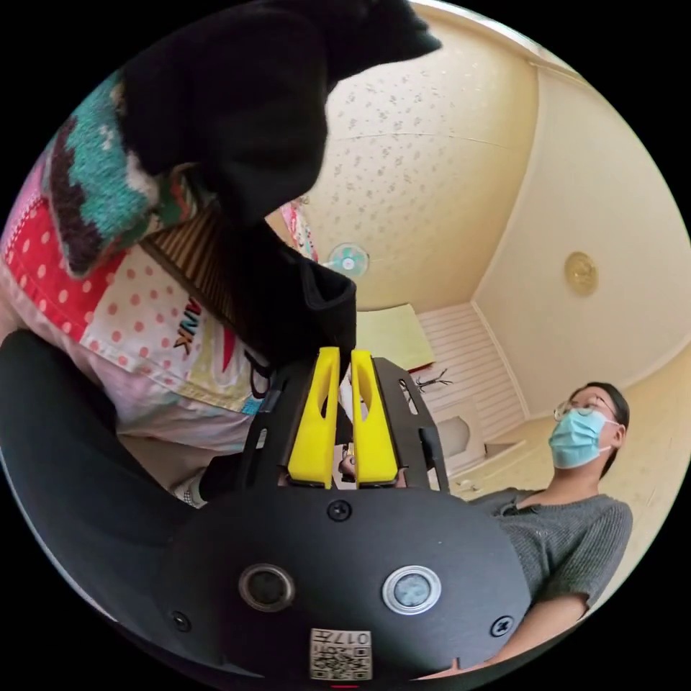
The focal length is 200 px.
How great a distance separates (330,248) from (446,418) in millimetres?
2569

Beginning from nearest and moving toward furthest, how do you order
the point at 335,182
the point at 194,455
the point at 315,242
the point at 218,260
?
the point at 218,260, the point at 194,455, the point at 335,182, the point at 315,242

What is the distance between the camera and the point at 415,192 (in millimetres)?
1543

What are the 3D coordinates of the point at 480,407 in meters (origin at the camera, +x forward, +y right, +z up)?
(2.586, 1.956, -0.816)

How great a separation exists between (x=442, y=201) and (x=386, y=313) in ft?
5.698

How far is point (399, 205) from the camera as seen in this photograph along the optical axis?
5.451ft

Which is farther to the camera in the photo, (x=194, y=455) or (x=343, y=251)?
(x=343, y=251)

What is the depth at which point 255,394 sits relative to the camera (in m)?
0.307

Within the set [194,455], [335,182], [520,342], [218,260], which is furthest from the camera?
[520,342]

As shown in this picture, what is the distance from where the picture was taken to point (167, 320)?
5.90 inches

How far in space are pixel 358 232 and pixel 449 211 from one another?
3.540 ft

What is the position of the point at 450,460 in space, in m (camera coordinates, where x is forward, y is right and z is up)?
(2.262, 1.348, -1.425)

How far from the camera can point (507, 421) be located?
246.1 centimetres

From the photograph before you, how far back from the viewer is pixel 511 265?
88.15 inches

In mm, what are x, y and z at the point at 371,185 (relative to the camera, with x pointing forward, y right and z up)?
(1436, 205, 1474)

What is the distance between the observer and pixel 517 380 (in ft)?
8.890

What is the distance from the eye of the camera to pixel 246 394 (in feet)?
0.949

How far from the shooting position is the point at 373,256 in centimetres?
220.2

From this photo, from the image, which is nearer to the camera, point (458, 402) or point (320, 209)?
point (320, 209)

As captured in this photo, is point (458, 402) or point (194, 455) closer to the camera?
point (194, 455)

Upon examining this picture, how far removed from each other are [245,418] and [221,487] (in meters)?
0.525

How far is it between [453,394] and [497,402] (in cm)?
80.9

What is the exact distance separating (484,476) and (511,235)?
117.56 inches
